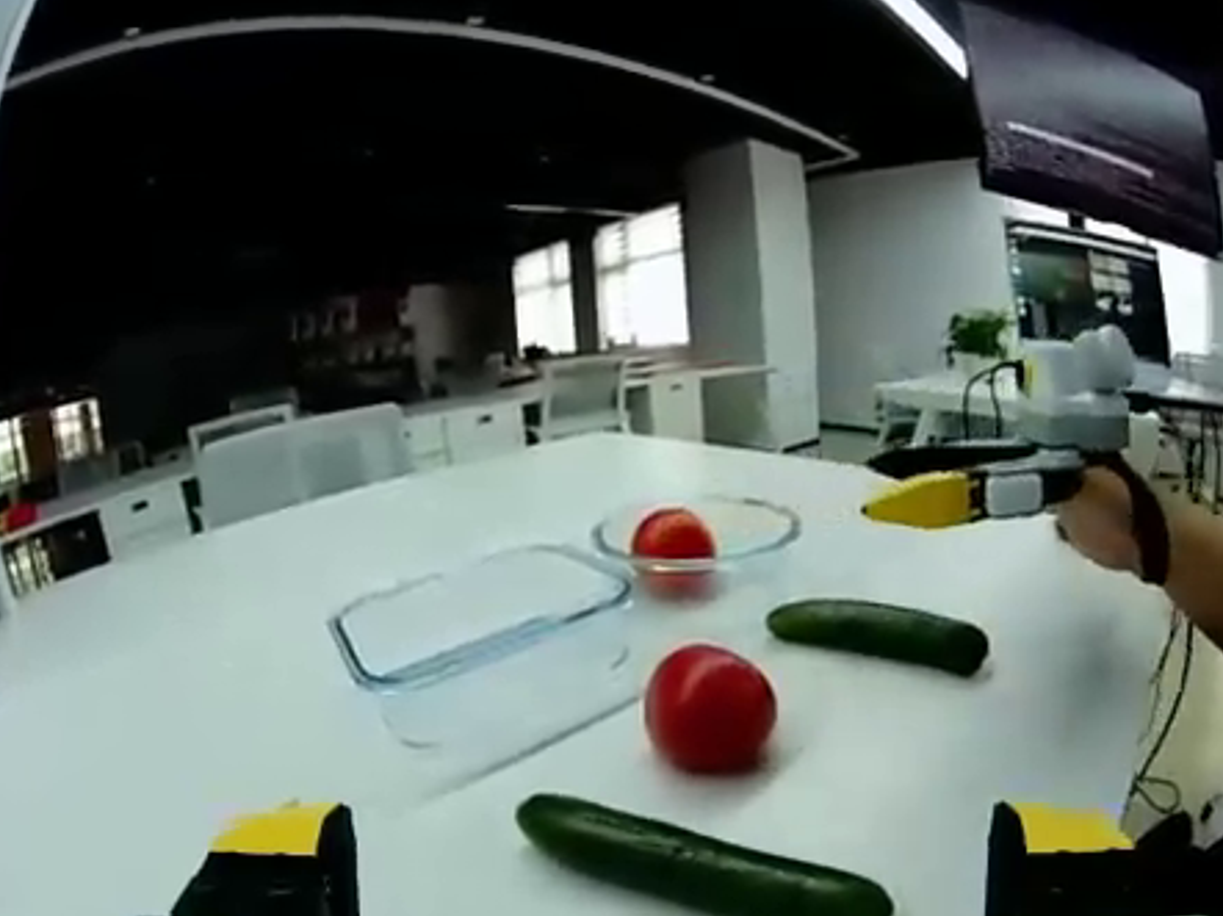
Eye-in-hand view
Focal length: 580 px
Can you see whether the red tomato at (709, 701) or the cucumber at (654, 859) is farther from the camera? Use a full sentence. Given the red tomato at (709, 701) and the cucumber at (654, 859), the farther one from the lens is the red tomato.
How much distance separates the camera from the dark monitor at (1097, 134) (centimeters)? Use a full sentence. The dark monitor at (1097, 134) appears at a camera distance of 56.1 cm.
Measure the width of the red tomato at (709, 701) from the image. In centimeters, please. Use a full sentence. To fit around the red tomato at (709, 701), the fingers should spread 6.6 cm.
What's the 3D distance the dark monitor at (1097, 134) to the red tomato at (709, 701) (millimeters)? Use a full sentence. The estimated distance from the red tomato at (709, 701) to the dark monitor at (1097, 134) is 982 mm.
